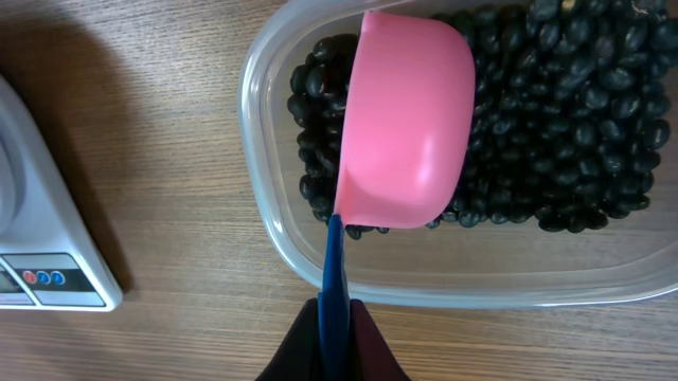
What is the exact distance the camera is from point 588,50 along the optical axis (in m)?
0.118

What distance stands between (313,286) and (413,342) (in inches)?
3.24

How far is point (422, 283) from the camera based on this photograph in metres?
0.221

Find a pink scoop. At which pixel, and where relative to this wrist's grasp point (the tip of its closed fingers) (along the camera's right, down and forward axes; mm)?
(408, 127), offset (24, -55, 16)

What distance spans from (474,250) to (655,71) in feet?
0.395

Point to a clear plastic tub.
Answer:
(424, 277)

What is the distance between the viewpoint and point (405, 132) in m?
0.111

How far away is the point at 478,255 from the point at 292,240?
0.124 m

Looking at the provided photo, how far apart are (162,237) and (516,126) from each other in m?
0.233

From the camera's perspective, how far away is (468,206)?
0.158m

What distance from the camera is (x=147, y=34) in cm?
18.8

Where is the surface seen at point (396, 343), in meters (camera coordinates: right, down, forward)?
(0.044, 0.110, 0.246)

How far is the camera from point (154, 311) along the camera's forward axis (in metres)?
0.281

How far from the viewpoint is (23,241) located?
24.0 cm

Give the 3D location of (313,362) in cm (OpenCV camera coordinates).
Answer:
(-0.4, 3.2, 6.3)

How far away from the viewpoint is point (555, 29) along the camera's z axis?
0.376 ft

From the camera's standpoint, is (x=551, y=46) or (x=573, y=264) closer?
(x=551, y=46)

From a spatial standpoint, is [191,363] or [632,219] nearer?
[632,219]

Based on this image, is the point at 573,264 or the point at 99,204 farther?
the point at 99,204
